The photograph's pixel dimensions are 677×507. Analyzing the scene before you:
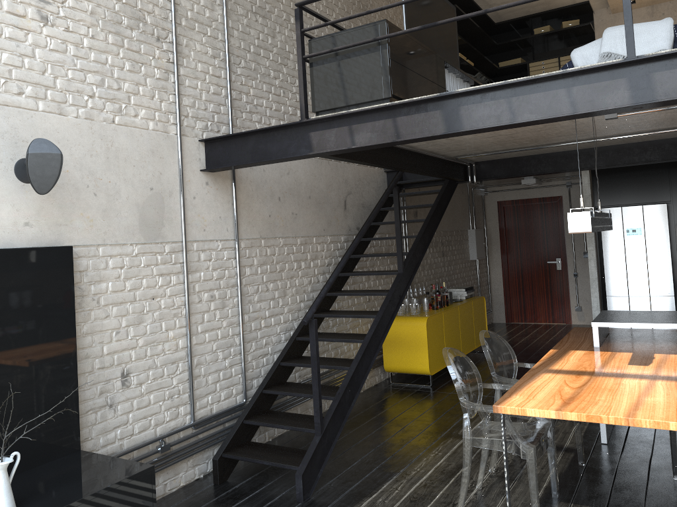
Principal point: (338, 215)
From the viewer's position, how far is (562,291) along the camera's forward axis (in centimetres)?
1016

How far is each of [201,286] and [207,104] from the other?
4.68 feet

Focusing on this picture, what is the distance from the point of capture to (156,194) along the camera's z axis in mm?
4085

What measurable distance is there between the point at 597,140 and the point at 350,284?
2.84 m

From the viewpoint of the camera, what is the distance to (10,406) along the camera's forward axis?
3025mm

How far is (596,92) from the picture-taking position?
311 centimetres

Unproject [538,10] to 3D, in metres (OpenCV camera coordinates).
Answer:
(3.34, -3.42, 9.76)

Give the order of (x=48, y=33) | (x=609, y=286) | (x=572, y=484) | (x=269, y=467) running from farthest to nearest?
(x=609, y=286), (x=269, y=467), (x=572, y=484), (x=48, y=33)

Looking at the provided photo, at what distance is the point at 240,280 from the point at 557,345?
258 centimetres

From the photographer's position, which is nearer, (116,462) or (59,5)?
(116,462)

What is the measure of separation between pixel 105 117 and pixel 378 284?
3.97 metres

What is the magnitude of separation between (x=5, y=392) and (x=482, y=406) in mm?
2561

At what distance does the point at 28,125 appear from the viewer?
3.31 m

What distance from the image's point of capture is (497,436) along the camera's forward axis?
3.43 meters

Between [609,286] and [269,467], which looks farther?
[609,286]

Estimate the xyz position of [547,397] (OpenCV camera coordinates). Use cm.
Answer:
(115, 100, 322)

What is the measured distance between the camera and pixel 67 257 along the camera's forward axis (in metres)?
3.37

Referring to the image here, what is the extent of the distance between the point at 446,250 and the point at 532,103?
582 centimetres

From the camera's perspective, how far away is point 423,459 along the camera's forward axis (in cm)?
436

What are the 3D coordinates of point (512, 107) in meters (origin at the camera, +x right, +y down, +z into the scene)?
(0.99, -0.61, 3.34)

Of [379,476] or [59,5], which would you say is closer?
[59,5]

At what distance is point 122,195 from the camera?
384cm

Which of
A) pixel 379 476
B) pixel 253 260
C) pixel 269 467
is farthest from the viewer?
pixel 253 260
